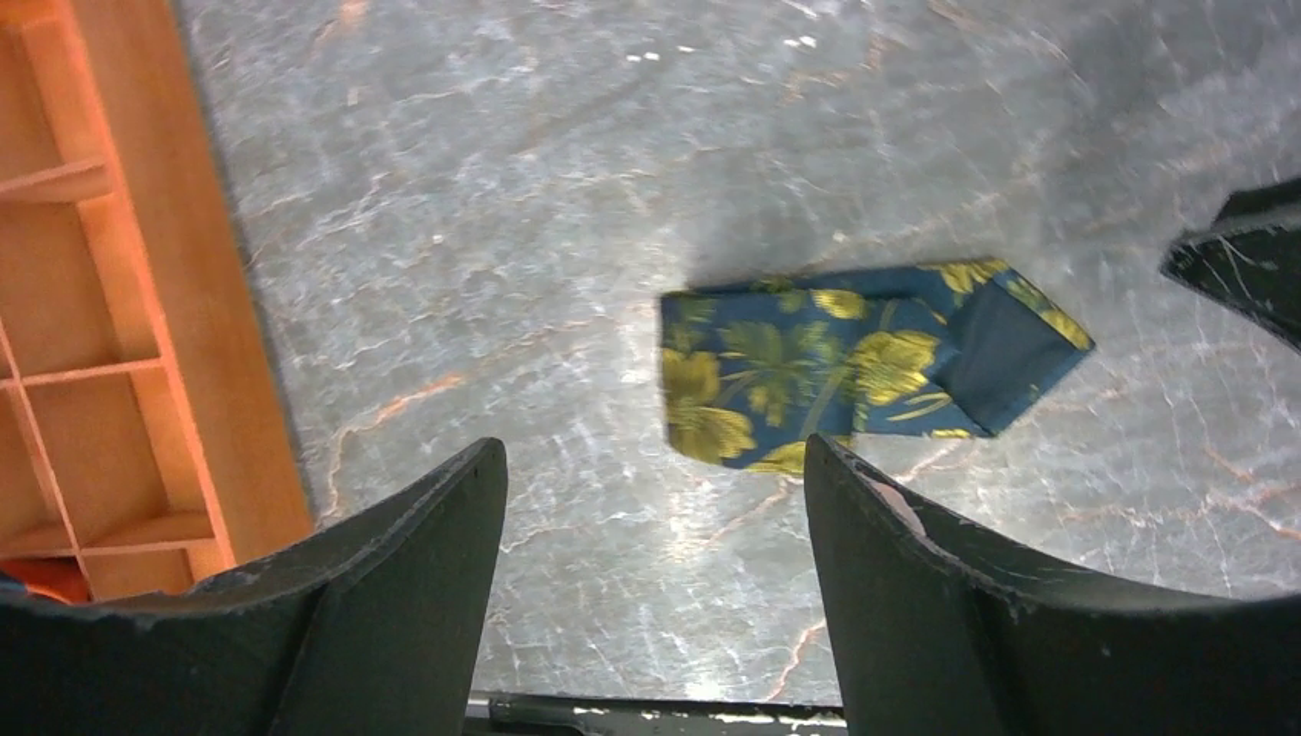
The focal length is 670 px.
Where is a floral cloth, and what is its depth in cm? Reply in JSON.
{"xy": [838, 353], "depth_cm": 20.3}
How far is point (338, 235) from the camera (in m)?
0.307
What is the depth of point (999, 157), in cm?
24.6
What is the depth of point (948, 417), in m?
0.259
